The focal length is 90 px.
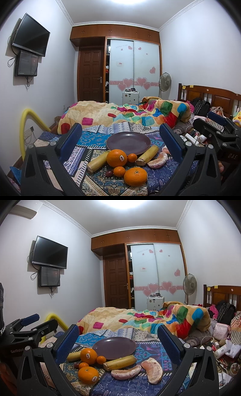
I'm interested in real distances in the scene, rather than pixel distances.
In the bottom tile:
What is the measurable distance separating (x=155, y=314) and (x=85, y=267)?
1943 millimetres

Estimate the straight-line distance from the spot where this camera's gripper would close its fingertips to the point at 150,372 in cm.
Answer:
22.4

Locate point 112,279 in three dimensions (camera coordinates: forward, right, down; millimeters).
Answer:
(2963, -172, -667)

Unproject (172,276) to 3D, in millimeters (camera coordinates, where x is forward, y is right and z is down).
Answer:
(1930, 1332, -571)

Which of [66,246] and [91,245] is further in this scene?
[91,245]

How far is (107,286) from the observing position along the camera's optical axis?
3.043 metres

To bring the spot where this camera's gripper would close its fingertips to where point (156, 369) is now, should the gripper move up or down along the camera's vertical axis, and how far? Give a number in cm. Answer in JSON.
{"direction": "down", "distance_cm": 17.7}

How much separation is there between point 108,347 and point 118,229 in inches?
109.24

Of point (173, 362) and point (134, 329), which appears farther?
point (134, 329)

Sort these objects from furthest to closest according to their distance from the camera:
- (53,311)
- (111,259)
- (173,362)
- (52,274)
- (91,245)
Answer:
(111,259)
(91,245)
(53,311)
(52,274)
(173,362)

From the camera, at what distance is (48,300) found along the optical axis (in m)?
1.117

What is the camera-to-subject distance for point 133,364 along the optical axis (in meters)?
0.274

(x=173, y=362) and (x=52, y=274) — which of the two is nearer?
(x=173, y=362)

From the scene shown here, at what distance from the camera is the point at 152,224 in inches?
68.00

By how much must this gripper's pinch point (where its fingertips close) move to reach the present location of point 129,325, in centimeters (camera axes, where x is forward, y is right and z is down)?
(54.1, 8.4, 15.3)

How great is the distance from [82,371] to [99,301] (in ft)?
8.929

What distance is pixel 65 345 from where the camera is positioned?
0.076m

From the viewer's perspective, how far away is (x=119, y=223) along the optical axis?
1.793 meters

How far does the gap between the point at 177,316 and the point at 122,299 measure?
2240 mm

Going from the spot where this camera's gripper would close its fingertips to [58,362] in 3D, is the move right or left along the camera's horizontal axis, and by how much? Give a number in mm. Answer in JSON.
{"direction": "left", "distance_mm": 55}

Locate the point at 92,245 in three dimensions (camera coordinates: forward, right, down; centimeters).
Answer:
(234.7, -75.7, -163.2)

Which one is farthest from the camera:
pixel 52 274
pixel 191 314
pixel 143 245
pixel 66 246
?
pixel 143 245

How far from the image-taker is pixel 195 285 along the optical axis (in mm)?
1371

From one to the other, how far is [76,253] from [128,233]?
1.456m

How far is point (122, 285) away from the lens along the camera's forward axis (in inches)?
113.59

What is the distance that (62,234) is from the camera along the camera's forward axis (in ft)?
4.088

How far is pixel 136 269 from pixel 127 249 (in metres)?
0.596
